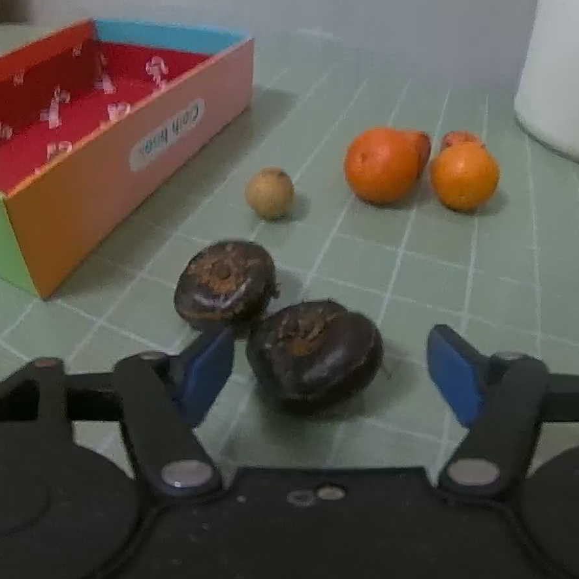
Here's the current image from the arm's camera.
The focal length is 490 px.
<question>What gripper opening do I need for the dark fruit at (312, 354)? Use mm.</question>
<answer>Somewhere near 44mm.</answer>
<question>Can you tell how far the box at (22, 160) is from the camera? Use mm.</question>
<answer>Depth: 277mm.</answer>
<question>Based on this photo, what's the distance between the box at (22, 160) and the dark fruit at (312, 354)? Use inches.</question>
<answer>Estimated: 9.7in.</answer>
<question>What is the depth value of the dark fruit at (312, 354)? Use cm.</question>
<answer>Around 15.9cm.</answer>
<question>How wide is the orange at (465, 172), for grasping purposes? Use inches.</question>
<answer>roughly 1.6in</answer>
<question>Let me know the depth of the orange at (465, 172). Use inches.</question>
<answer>10.3in.</answer>
